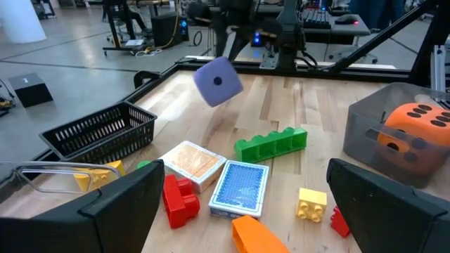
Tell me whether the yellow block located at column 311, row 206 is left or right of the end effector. right
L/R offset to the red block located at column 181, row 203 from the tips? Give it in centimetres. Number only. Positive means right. -6.5
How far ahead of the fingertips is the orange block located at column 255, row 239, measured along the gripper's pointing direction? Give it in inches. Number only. 3.1
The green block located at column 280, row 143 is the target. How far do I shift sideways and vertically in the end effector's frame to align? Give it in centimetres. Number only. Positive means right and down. 7.7, 9.7
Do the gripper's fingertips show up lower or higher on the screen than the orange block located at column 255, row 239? higher
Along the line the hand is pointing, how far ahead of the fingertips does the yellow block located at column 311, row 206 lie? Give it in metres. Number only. 0.125
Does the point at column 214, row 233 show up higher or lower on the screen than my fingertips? lower
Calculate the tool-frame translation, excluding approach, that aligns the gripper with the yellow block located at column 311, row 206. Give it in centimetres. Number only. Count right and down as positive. 9.0, 12.3
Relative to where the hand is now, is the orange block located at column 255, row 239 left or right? right
